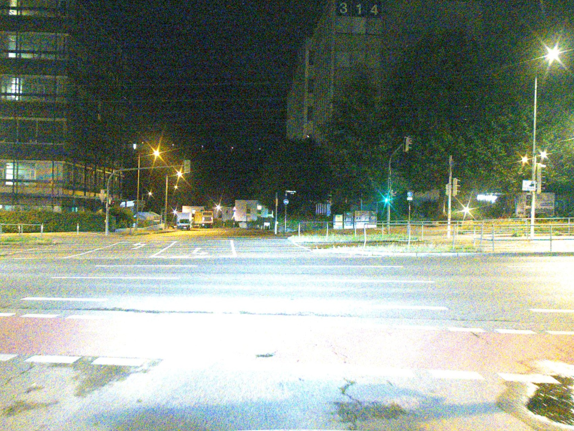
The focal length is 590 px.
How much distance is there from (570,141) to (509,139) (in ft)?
24.5

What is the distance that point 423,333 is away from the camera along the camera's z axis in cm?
810

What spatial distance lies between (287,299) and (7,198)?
51.7 metres

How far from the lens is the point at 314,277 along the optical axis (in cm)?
1438

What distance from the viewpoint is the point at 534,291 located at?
1255 cm

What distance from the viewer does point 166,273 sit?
596 inches

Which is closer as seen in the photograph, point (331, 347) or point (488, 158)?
point (331, 347)

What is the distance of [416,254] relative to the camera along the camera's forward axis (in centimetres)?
2024

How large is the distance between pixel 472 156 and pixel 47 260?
37.8 meters

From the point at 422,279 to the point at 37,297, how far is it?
8541mm

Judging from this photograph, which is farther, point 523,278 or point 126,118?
point 126,118

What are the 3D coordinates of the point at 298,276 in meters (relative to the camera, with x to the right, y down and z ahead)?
(0.29, 1.44, 14.72)

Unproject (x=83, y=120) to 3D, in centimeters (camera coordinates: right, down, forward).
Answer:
(-2063, -923, 5959)

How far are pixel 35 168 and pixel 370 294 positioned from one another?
168ft

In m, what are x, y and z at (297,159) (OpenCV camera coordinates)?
(1.05, -5.08, 55.91)

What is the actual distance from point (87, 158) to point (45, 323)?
54644mm

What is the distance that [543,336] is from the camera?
26.6 ft

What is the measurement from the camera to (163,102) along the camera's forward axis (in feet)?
91.9

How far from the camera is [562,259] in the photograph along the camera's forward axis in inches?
732

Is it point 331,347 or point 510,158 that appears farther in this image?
point 510,158

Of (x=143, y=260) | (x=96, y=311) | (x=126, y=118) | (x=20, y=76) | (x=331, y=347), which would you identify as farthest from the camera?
(x=126, y=118)

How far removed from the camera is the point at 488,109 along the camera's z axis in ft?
158

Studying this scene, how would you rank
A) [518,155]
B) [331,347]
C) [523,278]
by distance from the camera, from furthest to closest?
[518,155], [523,278], [331,347]
